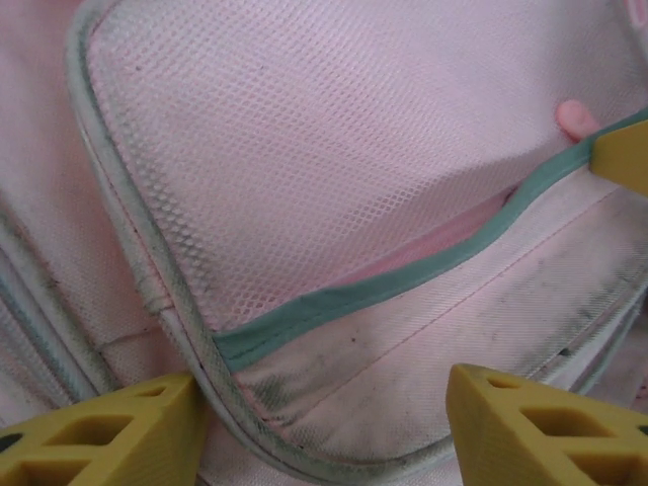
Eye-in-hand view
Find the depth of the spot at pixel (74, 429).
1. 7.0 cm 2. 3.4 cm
1
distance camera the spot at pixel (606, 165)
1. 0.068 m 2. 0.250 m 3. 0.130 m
3
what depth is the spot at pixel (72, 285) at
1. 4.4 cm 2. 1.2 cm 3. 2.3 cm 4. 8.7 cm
4
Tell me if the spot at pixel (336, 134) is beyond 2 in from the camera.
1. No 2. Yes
2
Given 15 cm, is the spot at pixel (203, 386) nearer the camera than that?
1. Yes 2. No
1
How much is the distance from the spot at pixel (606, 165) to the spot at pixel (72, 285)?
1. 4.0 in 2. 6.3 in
2
